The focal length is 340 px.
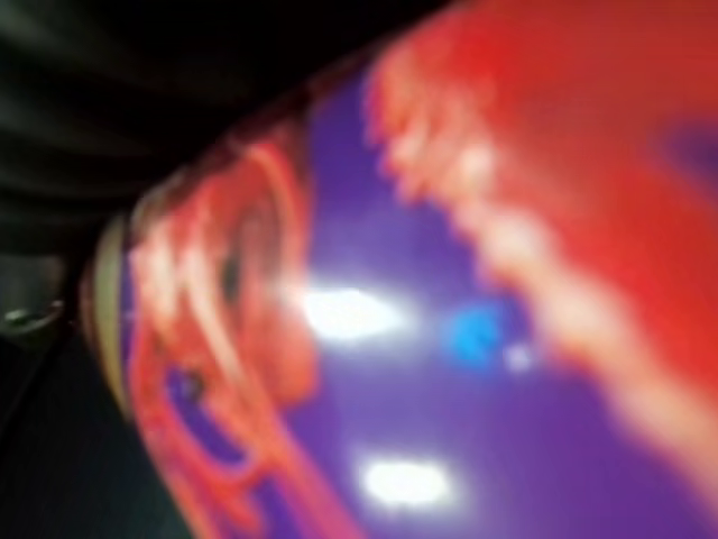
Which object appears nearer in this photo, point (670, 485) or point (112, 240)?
point (670, 485)

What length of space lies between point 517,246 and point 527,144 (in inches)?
0.48

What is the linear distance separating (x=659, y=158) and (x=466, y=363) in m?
0.03

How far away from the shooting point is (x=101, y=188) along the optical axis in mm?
62

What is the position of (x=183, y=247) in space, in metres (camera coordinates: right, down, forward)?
(-0.028, -0.006, 0.057)

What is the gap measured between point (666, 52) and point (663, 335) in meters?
0.03

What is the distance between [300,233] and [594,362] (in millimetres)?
38

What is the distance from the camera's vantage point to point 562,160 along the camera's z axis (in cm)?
3.8

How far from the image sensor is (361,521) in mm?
39

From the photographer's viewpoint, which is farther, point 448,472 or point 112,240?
point 112,240

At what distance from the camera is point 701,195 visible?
32 mm

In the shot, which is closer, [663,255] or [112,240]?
[663,255]

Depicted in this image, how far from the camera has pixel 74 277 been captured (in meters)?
0.08

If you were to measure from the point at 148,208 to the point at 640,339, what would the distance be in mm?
74

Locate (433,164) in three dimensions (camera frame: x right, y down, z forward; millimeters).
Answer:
(11, -15, 43)

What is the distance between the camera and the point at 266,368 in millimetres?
48

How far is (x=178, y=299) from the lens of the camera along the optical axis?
5.6cm

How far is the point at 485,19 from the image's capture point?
0.04 m

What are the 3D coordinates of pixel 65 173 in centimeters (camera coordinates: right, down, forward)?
(-4.8, -1.8, 5.7)

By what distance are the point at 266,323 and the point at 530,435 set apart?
35 millimetres

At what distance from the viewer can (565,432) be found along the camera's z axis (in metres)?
0.03
